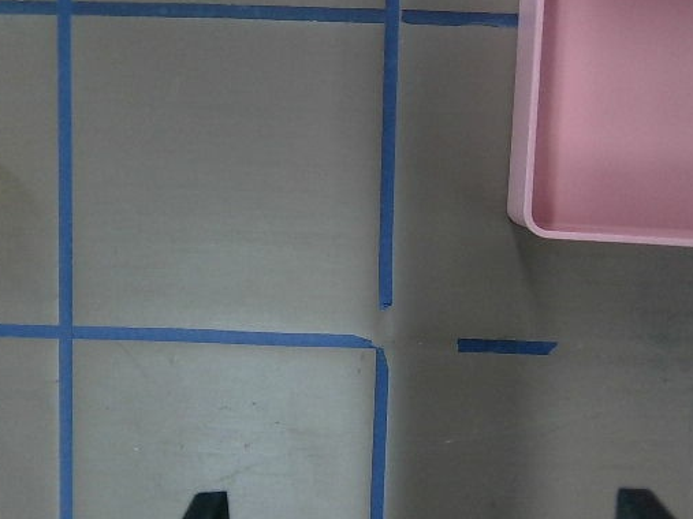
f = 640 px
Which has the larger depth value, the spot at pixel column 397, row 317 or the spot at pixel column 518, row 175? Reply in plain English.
Comparing the spot at pixel column 518, row 175 and the spot at pixel column 397, row 317, the more distant object is the spot at pixel column 397, row 317.
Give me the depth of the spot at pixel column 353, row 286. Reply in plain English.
The spot at pixel column 353, row 286 sits 47.8 cm from the camera.
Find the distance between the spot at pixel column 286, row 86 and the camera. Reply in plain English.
Looking through the camera, the spot at pixel column 286, row 86 is about 46.6 cm away.
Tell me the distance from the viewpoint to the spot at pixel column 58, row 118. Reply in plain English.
By my estimate, the spot at pixel column 58, row 118 is 48.1 cm from the camera.
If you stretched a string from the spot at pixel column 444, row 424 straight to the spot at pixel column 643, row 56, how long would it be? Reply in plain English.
From the spot at pixel column 444, row 424 to the spot at pixel column 643, row 56 it is 30.4 cm.
